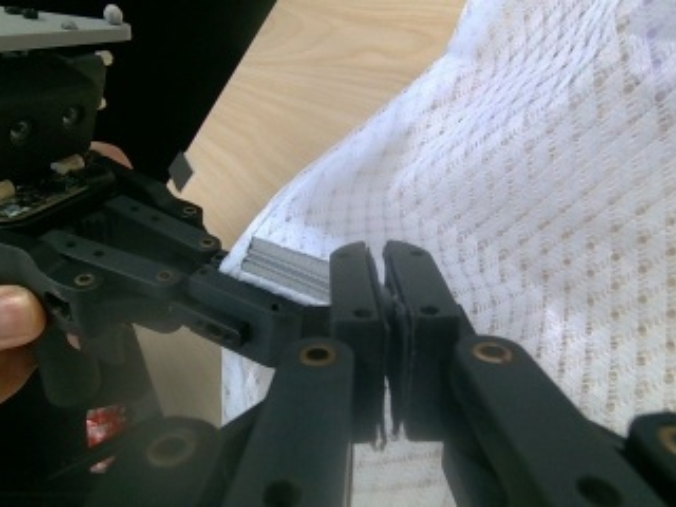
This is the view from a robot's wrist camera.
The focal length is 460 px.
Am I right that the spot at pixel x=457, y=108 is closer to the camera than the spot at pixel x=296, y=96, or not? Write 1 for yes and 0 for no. 1
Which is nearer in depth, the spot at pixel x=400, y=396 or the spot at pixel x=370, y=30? The spot at pixel x=400, y=396.
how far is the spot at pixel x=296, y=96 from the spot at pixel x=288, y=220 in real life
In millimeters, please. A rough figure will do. 189 mm.
